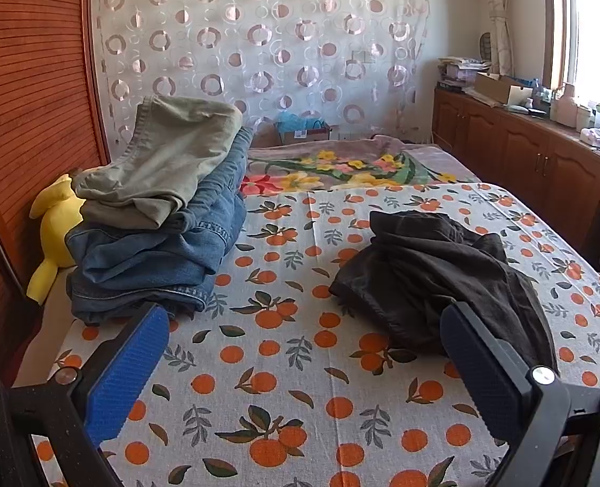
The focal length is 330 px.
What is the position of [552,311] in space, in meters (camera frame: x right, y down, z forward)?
(0.294, 0.087, 0.296)

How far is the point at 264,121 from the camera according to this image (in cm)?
205.0

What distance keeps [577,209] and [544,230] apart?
1102mm

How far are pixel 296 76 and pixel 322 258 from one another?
187.4cm

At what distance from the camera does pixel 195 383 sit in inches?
10.15

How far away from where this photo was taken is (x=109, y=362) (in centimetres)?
7.5

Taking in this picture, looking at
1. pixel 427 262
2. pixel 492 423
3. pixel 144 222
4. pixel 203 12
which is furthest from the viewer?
pixel 203 12

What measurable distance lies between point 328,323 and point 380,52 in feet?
6.955

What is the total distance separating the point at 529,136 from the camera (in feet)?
4.364

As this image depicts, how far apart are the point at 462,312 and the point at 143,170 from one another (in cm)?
32.7

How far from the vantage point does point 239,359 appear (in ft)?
0.921

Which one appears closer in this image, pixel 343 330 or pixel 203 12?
pixel 343 330

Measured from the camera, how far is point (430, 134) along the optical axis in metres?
2.252

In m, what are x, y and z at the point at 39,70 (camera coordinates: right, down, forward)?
(-0.773, -0.486, 0.633)

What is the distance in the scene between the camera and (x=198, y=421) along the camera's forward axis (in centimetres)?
22.8

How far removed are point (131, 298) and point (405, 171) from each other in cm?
119.4

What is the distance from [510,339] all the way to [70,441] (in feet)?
0.967

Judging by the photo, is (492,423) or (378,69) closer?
(492,423)

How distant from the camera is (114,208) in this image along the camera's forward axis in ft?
0.908

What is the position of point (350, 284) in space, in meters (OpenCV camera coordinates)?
(0.050, 0.041, 0.325)

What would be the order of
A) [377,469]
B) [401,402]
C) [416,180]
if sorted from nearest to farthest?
1. [377,469]
2. [401,402]
3. [416,180]

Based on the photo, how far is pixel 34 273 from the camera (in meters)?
0.605

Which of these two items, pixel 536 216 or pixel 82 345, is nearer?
pixel 82 345
